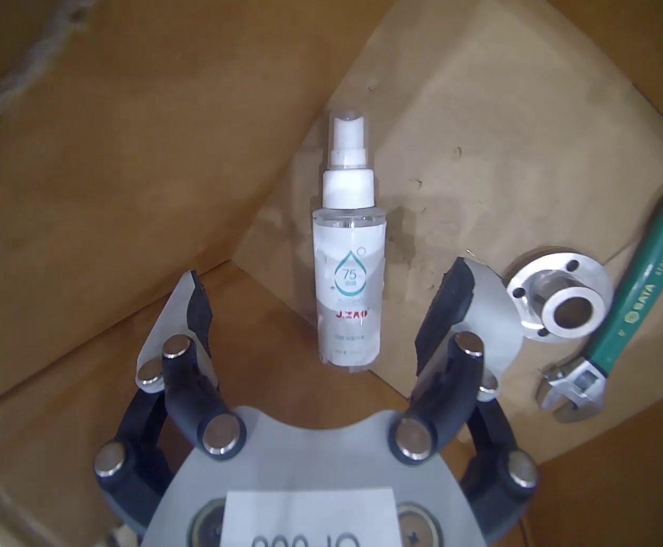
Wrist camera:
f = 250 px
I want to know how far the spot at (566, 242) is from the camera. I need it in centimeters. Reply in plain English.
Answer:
The camera sees the spot at (566, 242) at a depth of 13.4cm.
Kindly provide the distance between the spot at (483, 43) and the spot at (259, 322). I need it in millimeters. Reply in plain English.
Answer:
The spot at (483, 43) and the spot at (259, 322) sit about 192mm from each other.
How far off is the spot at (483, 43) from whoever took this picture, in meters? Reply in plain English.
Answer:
Along the camera's viewing axis, the spot at (483, 43) is 0.108m out.
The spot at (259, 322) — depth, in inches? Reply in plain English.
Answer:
The spot at (259, 322) sits 6.4in from the camera.
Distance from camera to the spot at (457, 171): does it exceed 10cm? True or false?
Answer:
true
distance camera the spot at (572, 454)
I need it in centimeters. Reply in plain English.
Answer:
The distance from the camera to the spot at (572, 454) is 17.9cm.
